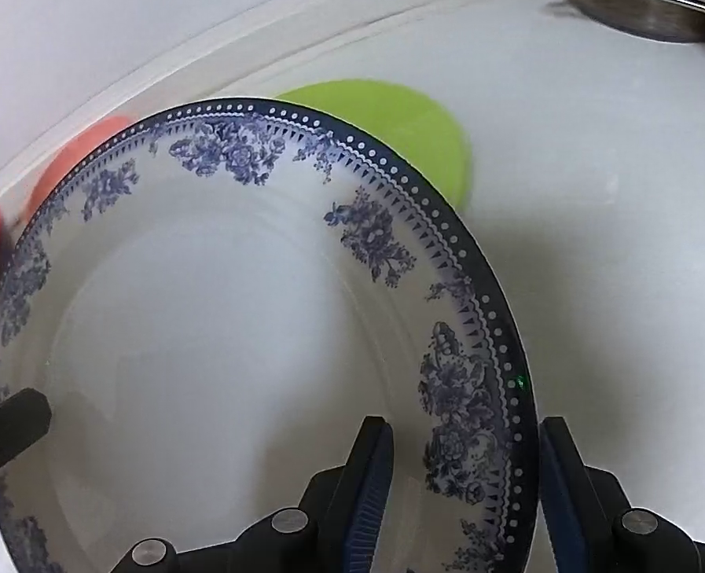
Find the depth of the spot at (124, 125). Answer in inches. approx. 14.0 in
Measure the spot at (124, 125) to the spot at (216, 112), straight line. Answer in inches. approx. 10.8 in
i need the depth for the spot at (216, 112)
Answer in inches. approx. 5.5 in
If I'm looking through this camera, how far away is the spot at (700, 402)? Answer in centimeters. approx. 18.0 cm
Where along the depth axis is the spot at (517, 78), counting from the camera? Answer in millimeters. approx. 333 mm
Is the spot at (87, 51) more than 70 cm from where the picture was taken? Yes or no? no
